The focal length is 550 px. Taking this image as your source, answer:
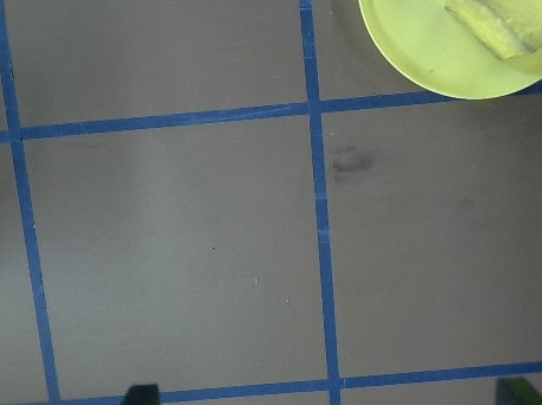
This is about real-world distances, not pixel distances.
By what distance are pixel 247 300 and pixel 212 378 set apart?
7.6cm

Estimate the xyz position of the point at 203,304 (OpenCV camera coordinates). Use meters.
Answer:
(-0.057, 0.086, 0.466)

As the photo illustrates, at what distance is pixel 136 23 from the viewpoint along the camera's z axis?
428 millimetres

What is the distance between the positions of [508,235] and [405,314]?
108 mm

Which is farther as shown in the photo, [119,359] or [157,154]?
[119,359]

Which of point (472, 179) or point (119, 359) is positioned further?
point (119, 359)

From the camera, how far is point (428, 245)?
453 millimetres

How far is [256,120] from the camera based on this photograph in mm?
438

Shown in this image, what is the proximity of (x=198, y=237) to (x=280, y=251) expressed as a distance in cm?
6.9

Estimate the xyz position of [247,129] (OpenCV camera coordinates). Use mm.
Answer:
(-19, -59, 440)

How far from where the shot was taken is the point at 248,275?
1.511 feet

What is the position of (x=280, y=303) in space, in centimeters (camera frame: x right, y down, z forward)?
(0.8, 8.5, 46.4)

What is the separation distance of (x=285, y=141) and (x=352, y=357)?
0.193m

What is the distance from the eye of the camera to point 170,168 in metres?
0.447

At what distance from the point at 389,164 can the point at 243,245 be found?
0.450 ft

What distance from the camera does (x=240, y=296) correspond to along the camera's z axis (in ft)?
1.522

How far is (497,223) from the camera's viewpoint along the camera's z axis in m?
0.448

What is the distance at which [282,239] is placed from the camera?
0.455 m

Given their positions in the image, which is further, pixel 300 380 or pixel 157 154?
pixel 300 380

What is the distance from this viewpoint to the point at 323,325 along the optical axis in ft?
1.530

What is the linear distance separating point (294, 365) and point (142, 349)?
0.427 feet
